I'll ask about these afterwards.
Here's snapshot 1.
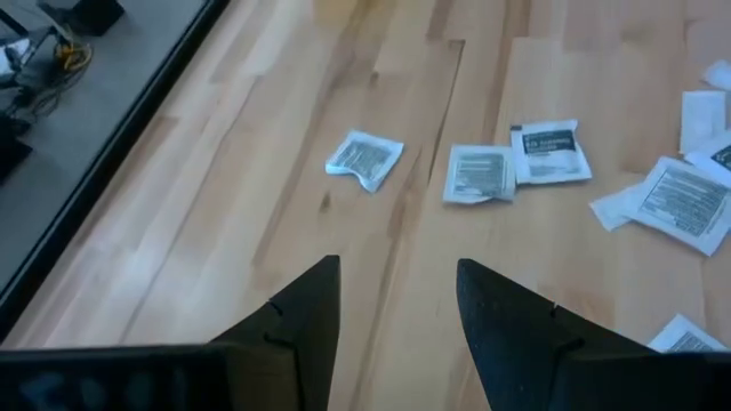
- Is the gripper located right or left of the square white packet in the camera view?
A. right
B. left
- B. left
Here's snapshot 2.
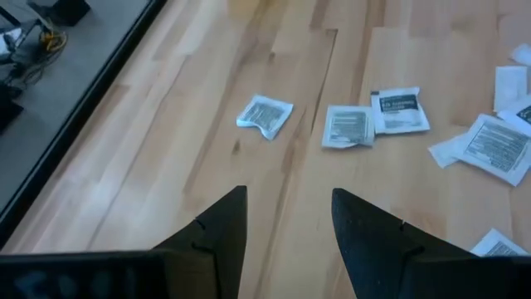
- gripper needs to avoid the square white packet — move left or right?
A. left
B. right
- A. left
